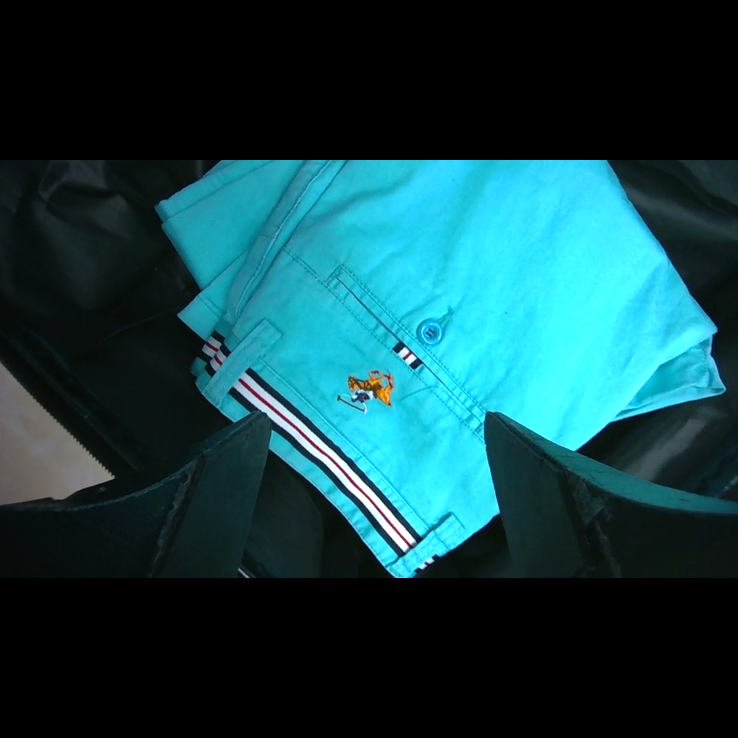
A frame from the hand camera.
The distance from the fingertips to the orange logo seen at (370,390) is 8.0 centimetres.
